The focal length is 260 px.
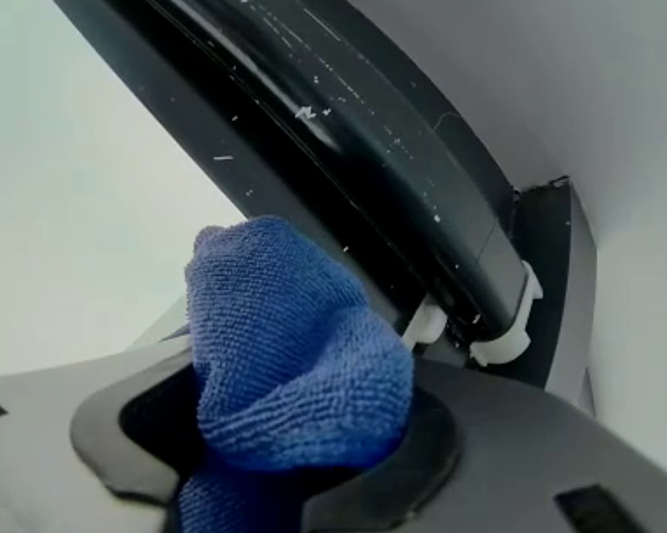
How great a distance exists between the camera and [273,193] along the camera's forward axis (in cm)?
8.9

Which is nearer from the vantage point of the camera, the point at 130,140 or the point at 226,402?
the point at 226,402

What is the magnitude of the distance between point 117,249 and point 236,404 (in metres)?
0.12

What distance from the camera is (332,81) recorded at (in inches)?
2.85

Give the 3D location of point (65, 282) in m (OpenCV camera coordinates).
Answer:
(-0.154, 0.020, 0.109)

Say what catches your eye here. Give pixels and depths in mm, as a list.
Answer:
- bunched blue microfibre cloth (290, 355): 78 mm

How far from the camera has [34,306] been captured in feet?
0.32

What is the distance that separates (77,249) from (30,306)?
0.161 feet

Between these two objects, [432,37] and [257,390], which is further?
[432,37]

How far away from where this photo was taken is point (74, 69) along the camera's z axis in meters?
0.10

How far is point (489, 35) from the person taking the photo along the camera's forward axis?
113 millimetres

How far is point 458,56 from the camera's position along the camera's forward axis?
0.431 ft

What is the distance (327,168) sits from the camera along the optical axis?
9.2 cm

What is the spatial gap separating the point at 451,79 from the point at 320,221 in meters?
0.14

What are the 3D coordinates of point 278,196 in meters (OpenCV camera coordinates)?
(-0.019, -0.024, 0.090)

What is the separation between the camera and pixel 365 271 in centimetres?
10.5

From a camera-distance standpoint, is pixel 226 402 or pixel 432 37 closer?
pixel 226 402

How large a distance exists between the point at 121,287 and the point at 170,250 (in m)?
0.04
